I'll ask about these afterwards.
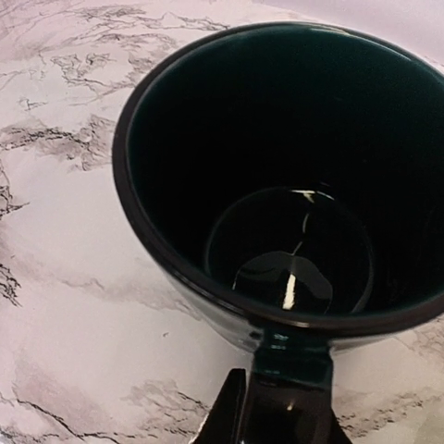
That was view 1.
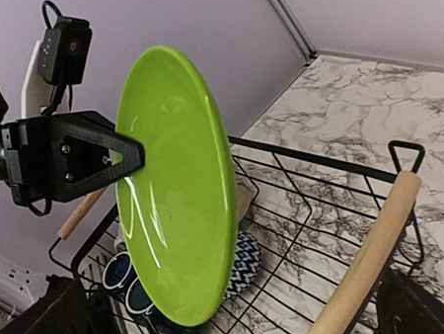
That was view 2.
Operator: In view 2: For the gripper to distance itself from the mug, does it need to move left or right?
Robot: right
